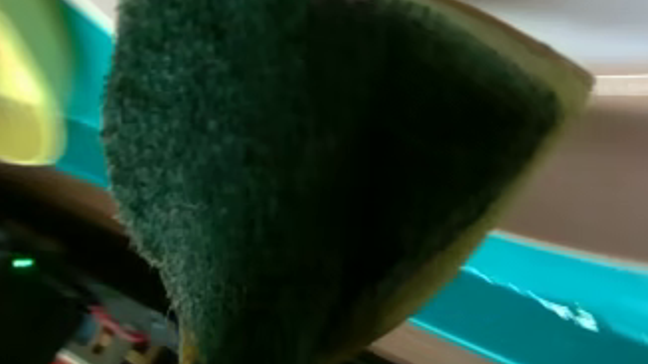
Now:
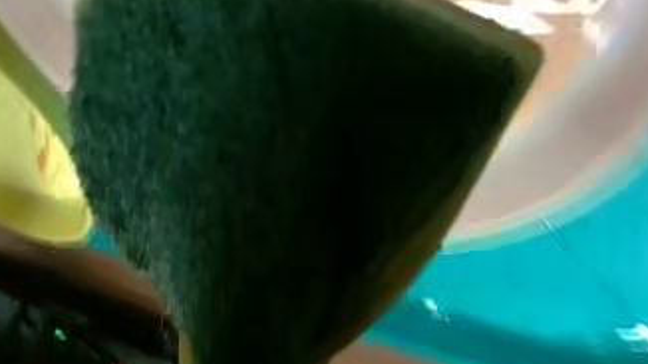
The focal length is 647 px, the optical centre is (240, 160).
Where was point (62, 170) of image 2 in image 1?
[11, 67]
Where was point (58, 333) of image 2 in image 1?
[20, 263]
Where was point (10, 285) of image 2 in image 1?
out of view
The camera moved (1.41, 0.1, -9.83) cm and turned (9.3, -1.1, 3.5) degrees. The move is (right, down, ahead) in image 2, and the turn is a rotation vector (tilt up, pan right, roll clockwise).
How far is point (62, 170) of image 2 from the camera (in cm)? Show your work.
In image 1: (11, 67)
Lens distortion: small
Corrected for the turn = (11, 67) rotated by (-9.3, 1.1, -3.5) degrees = (25, 186)
Parallax in x = 25 - 62 = -37 px
Pixels from centre = 25 - 240 = -215 px
Depth = (focal length * move right - pixels from centre * move ahead) / parallax = (647 * 1.41 - (-215) * (-9.83)) / (-37) = (912.27 - 2113.45) / (-37) = -1201.18 / (-37) = 32.5 cm
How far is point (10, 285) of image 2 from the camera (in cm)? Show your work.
In image 1: out of view, so can't triangulate
Depth by eye ≈ 48.5 cm
